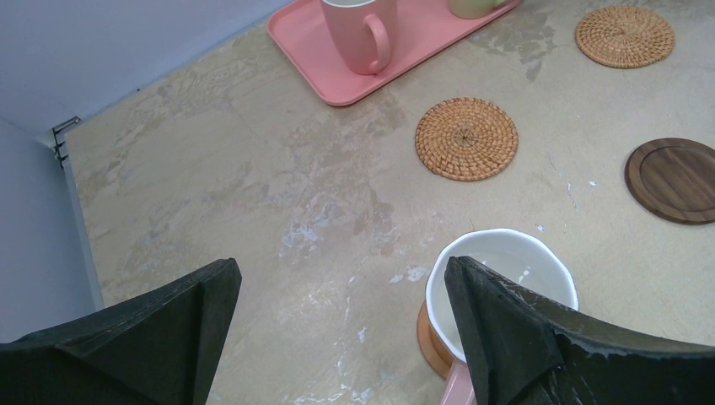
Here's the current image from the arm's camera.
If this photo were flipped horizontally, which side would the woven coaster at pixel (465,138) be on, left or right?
left
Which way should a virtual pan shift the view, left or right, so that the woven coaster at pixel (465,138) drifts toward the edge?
left
